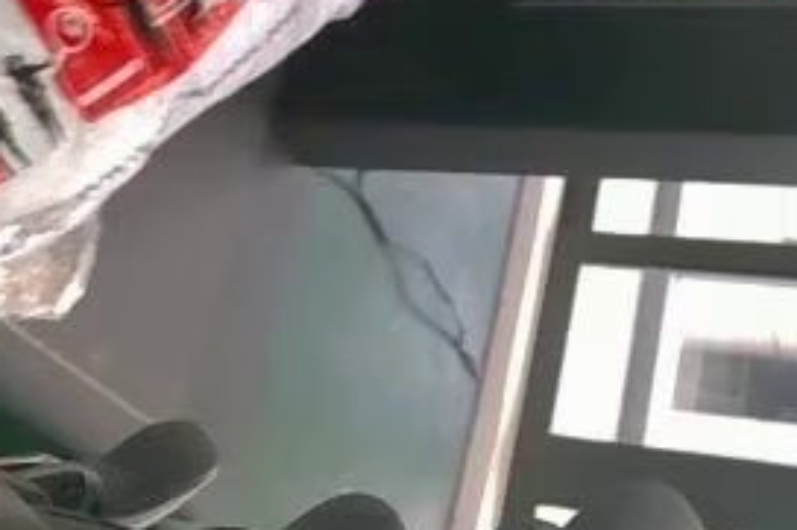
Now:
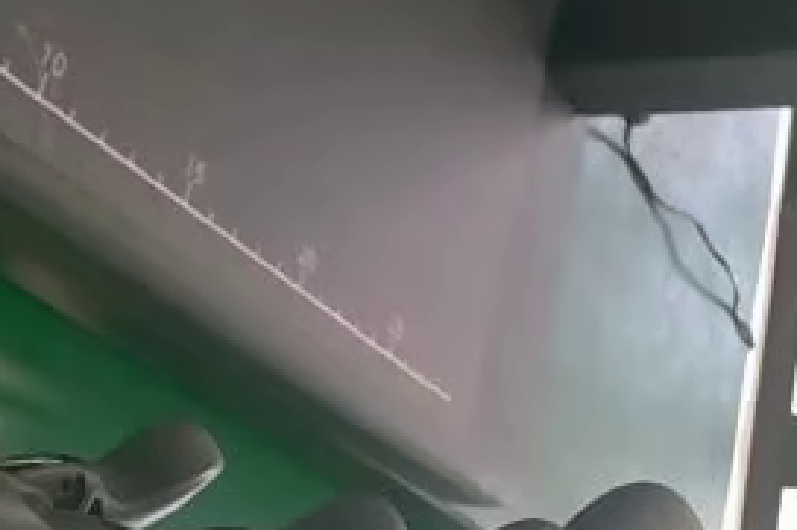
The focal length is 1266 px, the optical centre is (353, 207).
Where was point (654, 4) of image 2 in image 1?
[371, 73]
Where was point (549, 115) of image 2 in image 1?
[269, 164]
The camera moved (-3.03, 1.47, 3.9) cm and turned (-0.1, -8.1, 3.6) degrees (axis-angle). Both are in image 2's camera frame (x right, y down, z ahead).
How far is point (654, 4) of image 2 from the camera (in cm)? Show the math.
In image 1: (371, 73)
Lens distortion: small
Corrected for the turn = (371, 73) rotated by (0.1, 8.1, -3.6) degrees = (543, 63)
Disparity in x = 543 - 654 = -111 px
Pixels from centre = 543 - 353 = 190 px
Depth = (focal length * move right - pixels from centre * move ahead) / disparity = (1266 * (-3.03) - 190 * 3.9) / (-111) = (-3835.98 - 741) / (-111) = -4576.98 / (-111) = 41.2 cm
